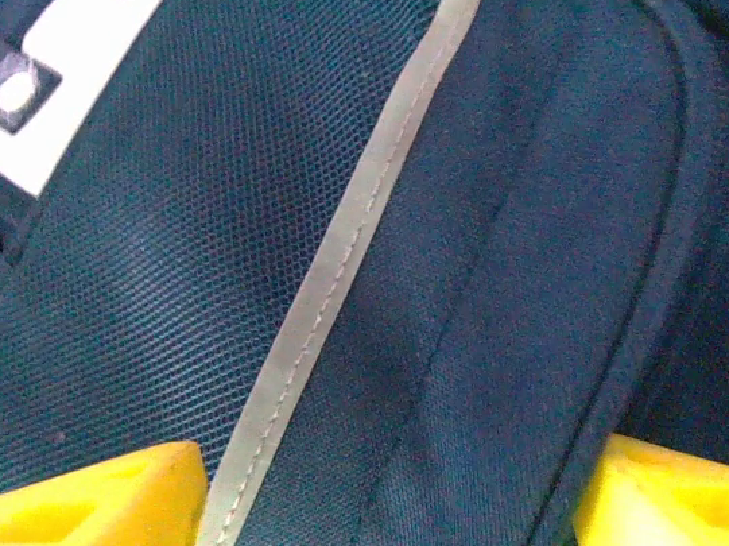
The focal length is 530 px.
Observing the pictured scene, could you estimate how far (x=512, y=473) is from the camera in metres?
0.086

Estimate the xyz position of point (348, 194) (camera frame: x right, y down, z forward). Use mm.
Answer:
(-3, -17, 112)

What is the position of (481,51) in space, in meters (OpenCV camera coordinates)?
(0.026, -0.049, 0.115)

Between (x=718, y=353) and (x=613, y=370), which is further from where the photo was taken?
(x=718, y=353)

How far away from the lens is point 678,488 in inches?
2.73

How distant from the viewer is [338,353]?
108 mm

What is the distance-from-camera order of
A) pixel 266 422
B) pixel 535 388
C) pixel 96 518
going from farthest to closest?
1. pixel 266 422
2. pixel 535 388
3. pixel 96 518

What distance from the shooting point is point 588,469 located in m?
0.080

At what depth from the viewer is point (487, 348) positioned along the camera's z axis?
0.096 m

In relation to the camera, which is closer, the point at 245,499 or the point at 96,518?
the point at 96,518

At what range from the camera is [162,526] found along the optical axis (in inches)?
3.13

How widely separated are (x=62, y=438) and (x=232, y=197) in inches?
2.71

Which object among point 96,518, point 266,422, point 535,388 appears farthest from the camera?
point 266,422

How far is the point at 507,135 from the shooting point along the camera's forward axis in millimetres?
109

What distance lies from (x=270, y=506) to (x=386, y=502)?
24 millimetres

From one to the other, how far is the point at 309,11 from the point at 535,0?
5.4cm

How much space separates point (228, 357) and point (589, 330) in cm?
7.2

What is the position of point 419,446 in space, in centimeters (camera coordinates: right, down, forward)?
(1.0, 3.2, 9.8)

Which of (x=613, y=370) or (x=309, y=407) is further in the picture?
(x=309, y=407)

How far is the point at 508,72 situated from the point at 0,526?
11.7 cm

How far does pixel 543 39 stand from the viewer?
0.114 m

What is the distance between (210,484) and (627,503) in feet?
0.255

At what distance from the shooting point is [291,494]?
0.105 m
